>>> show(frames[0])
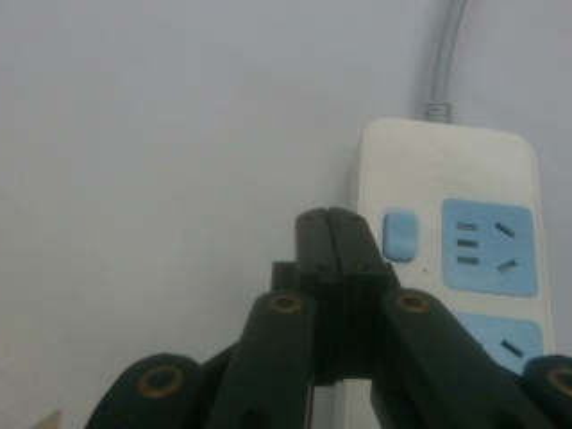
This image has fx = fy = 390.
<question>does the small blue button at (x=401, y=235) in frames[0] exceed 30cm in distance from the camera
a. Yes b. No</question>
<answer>b</answer>
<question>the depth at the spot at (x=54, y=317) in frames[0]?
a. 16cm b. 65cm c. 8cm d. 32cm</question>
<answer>a</answer>
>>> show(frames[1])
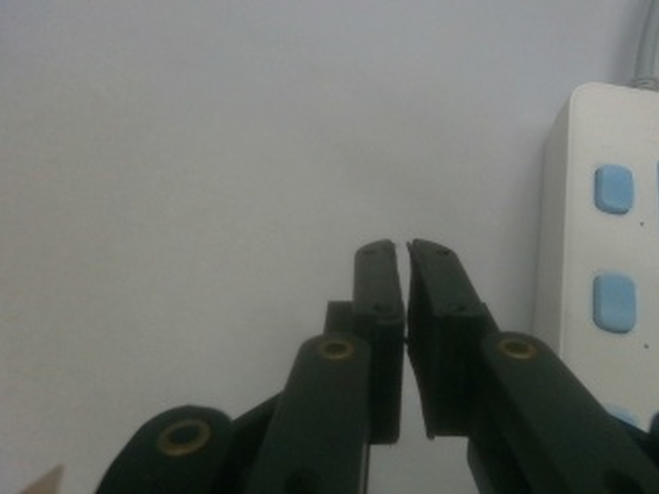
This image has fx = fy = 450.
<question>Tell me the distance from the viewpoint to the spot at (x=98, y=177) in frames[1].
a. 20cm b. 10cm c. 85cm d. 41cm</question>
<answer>a</answer>
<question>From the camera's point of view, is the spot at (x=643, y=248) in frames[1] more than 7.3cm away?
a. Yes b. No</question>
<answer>a</answer>
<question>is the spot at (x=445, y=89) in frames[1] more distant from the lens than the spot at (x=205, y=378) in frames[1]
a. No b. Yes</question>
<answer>b</answer>
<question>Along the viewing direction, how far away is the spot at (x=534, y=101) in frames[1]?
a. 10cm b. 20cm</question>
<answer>b</answer>
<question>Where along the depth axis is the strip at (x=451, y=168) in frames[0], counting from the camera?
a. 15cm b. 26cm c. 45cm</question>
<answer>a</answer>
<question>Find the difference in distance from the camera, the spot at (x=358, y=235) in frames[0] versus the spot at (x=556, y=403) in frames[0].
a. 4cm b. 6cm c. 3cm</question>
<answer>a</answer>
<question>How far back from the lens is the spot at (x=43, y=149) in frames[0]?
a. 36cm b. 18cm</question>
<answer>b</answer>
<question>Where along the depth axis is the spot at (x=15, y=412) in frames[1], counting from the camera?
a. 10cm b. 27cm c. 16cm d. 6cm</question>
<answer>c</answer>
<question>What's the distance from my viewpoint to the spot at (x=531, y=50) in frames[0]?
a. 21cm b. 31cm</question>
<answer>a</answer>
